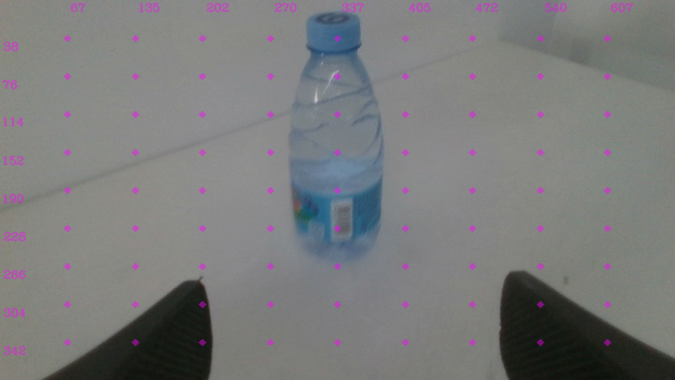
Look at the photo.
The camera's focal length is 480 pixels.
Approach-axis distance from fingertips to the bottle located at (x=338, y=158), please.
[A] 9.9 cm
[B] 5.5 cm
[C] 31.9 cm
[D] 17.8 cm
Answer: D
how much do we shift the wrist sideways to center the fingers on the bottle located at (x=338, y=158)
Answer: left: 0.3 cm
